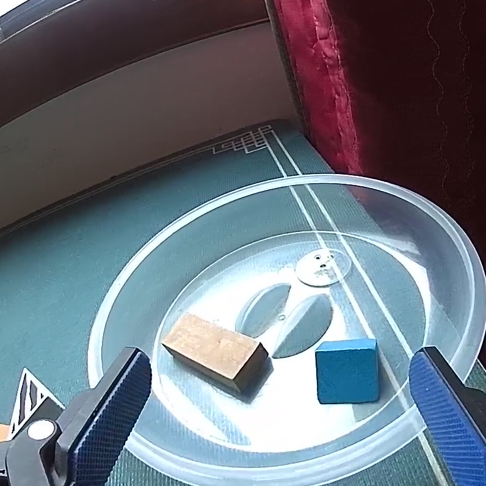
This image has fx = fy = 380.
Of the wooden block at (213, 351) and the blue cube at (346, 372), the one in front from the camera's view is the blue cube.
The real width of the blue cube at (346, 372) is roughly 0.03 m.
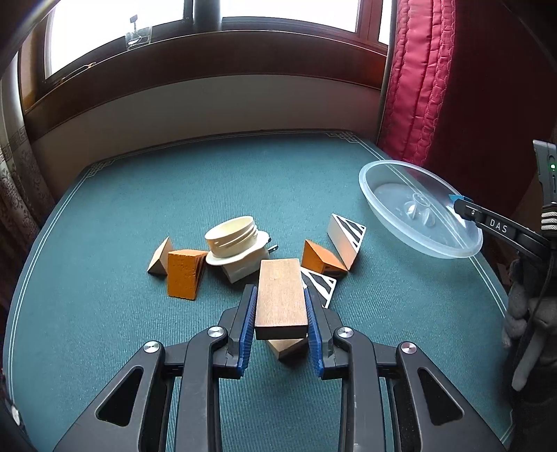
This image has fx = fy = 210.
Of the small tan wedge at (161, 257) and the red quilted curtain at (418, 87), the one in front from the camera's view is the small tan wedge.
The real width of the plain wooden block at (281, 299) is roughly 0.03 m.
